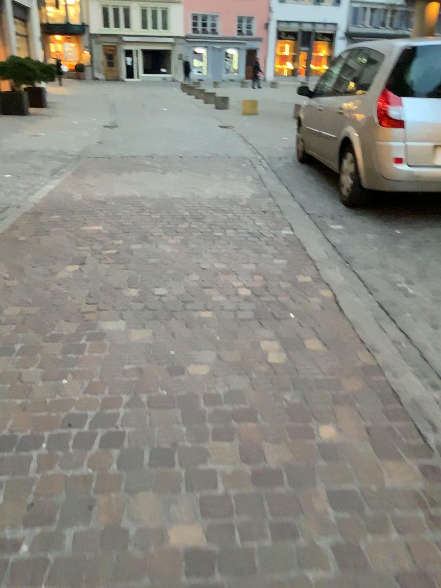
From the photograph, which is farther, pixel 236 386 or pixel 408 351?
pixel 408 351

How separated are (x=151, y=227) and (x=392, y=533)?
129 inches

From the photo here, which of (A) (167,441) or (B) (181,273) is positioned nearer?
(A) (167,441)

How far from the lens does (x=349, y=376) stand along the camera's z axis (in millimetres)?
2258

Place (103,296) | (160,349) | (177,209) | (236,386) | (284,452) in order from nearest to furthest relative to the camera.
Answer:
1. (284,452)
2. (236,386)
3. (160,349)
4. (103,296)
5. (177,209)

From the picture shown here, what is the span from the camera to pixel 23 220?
15.1ft

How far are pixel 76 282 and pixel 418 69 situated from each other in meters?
3.45

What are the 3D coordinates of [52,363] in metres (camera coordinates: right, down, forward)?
(-0.79, 0.36, 2.29)

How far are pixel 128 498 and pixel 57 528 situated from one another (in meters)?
0.22

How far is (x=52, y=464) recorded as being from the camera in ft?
5.54

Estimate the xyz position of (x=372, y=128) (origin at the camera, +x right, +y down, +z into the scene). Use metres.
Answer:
(1.40, -1.46, 4.45)

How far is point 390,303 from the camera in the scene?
9.89 feet

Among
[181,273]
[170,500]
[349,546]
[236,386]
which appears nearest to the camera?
[349,546]

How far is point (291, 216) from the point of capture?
468cm

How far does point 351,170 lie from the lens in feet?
16.0

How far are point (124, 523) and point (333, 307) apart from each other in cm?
184

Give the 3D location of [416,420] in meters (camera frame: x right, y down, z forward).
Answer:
(0.80, 0.54, 1.99)

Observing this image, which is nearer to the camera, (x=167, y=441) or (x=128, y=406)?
(x=167, y=441)

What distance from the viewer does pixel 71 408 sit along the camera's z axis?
6.46ft

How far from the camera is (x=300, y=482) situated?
5.38ft

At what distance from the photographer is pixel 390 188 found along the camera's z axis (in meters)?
4.45

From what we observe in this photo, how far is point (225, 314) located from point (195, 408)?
34.4 inches

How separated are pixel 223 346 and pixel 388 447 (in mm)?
935
